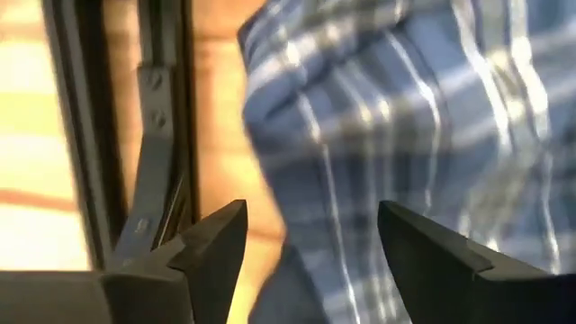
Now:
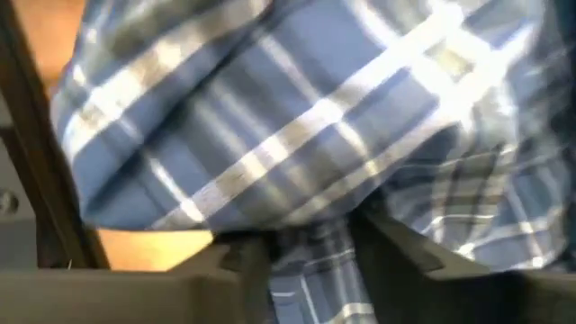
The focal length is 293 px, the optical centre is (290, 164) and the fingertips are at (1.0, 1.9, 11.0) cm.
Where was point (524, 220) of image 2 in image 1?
[551, 232]
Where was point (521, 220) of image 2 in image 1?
[549, 231]
